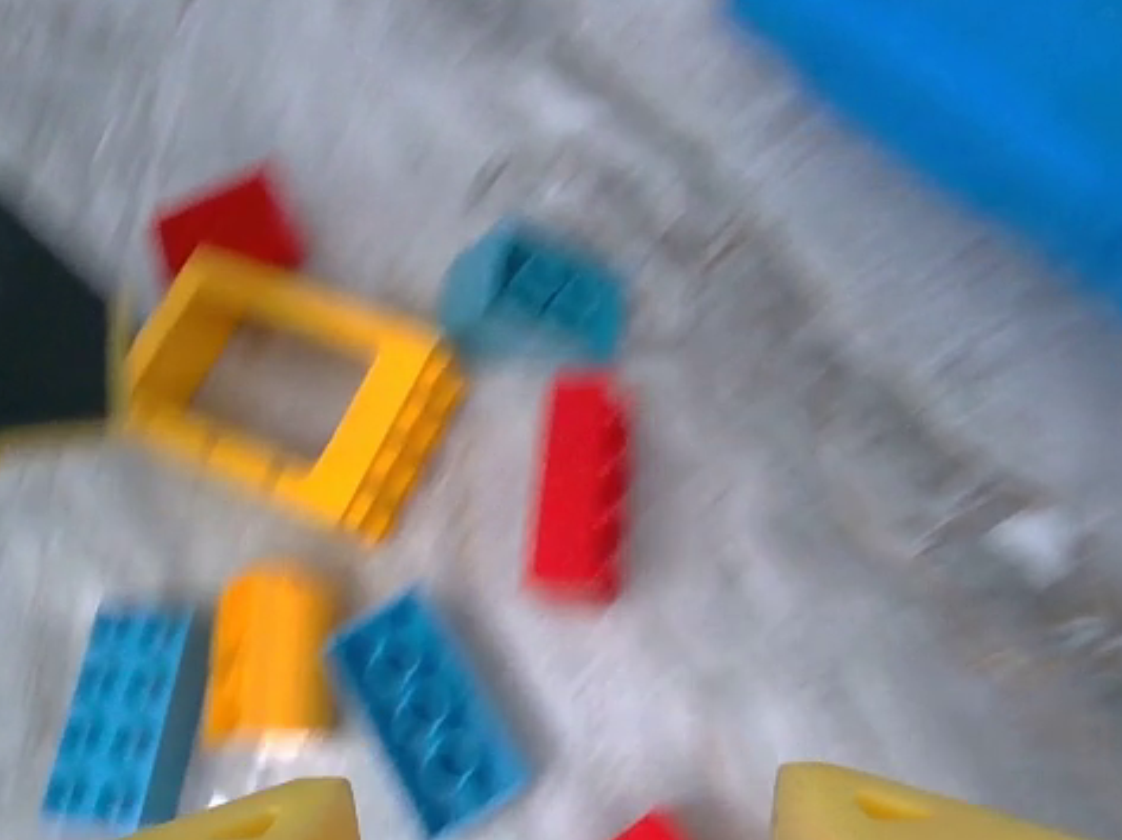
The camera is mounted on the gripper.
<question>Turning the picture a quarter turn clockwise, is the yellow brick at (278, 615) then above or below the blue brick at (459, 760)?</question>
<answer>Above.</answer>
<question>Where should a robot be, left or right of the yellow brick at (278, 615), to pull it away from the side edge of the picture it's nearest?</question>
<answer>Right.</answer>
